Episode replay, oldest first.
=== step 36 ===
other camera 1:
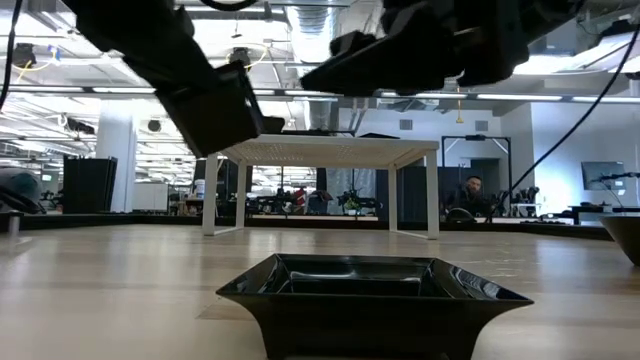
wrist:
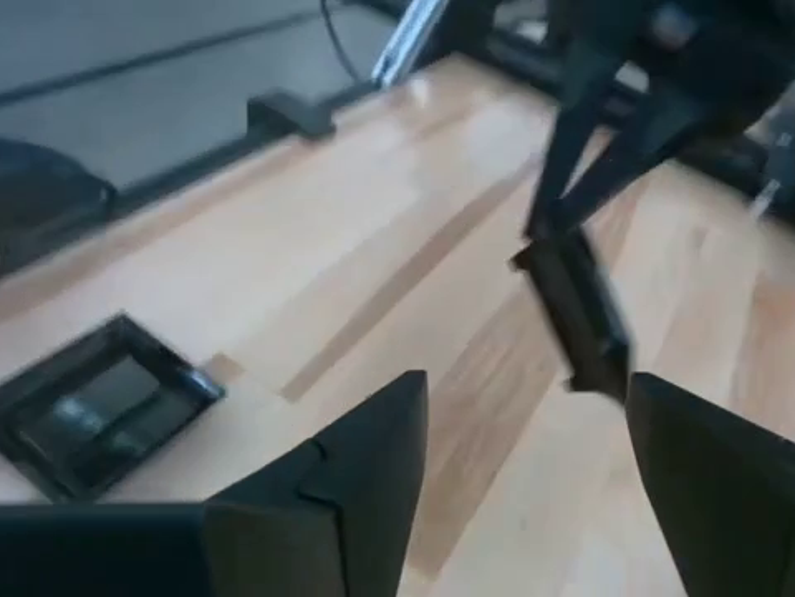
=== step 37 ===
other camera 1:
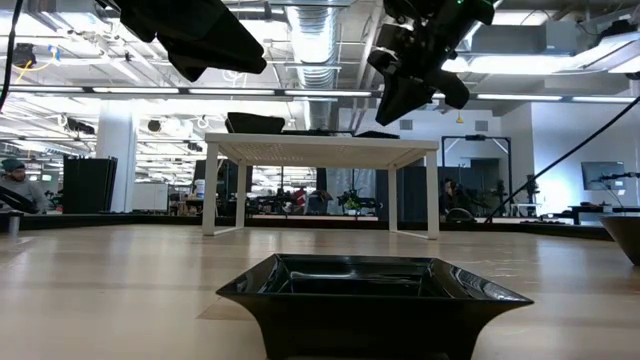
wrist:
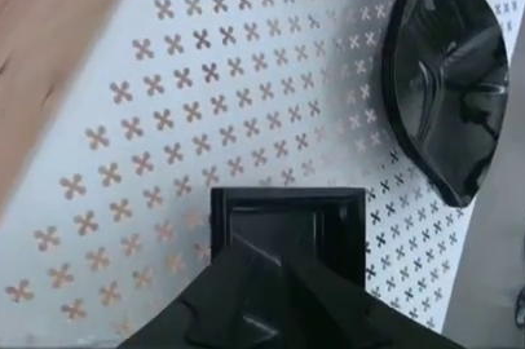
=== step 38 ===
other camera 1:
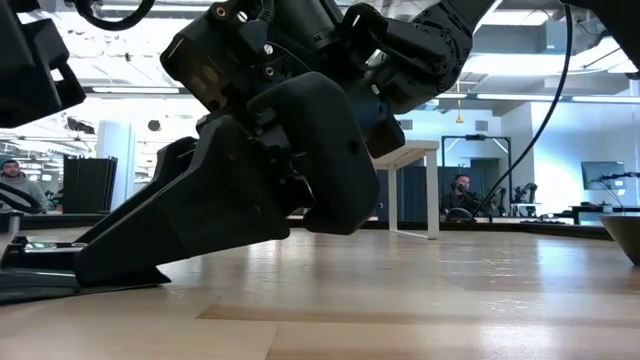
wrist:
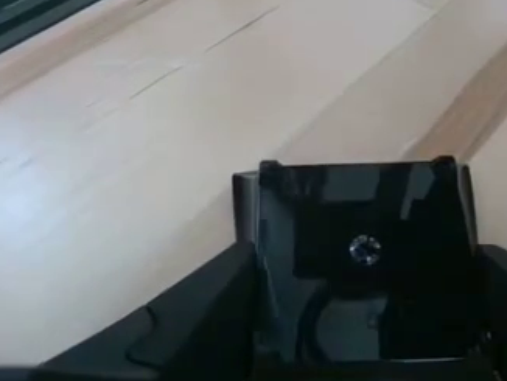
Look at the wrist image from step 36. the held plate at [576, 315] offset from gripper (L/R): right 1.6 centimetres
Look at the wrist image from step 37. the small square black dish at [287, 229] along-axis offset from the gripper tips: 2.1 centimetres
